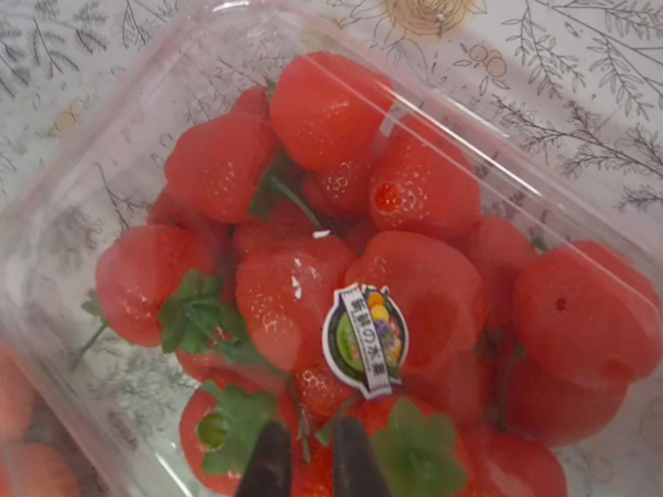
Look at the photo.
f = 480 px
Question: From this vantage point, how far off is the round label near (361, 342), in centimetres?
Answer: 12.4

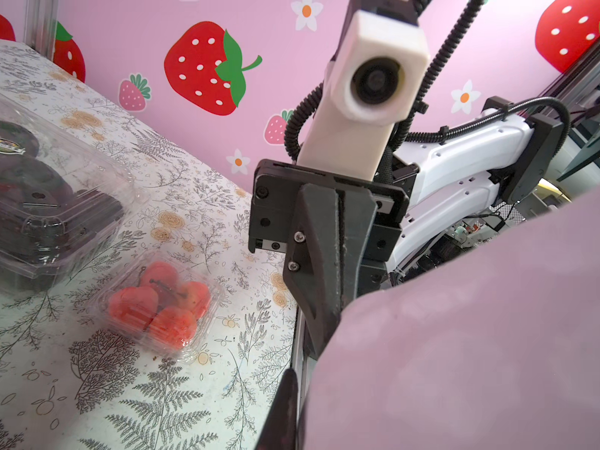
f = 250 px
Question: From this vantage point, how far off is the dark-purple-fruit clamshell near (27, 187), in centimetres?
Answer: 21.7

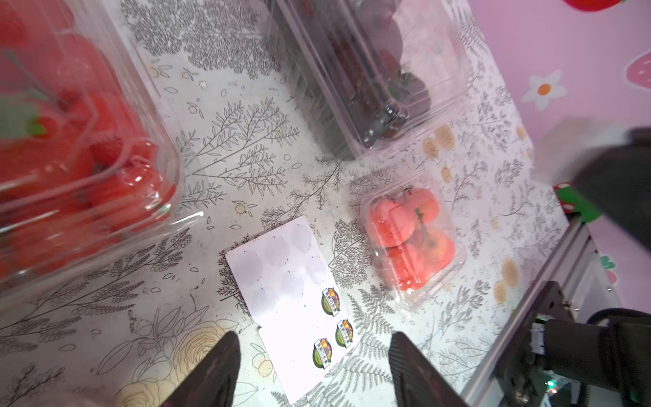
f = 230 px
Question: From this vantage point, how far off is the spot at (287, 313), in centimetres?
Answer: 17.7

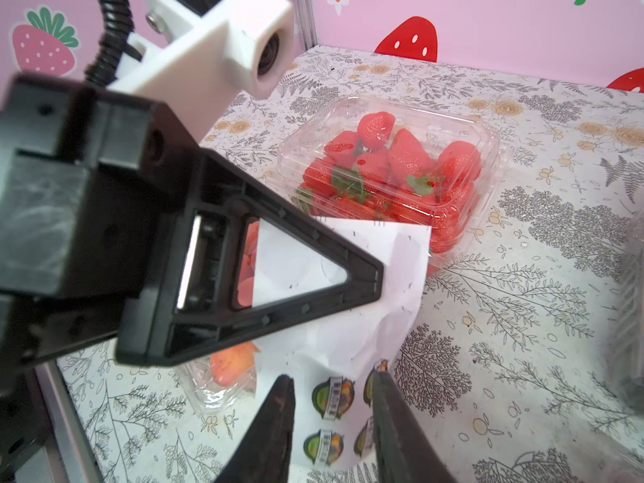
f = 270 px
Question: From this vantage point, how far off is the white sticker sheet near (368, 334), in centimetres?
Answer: 10.6

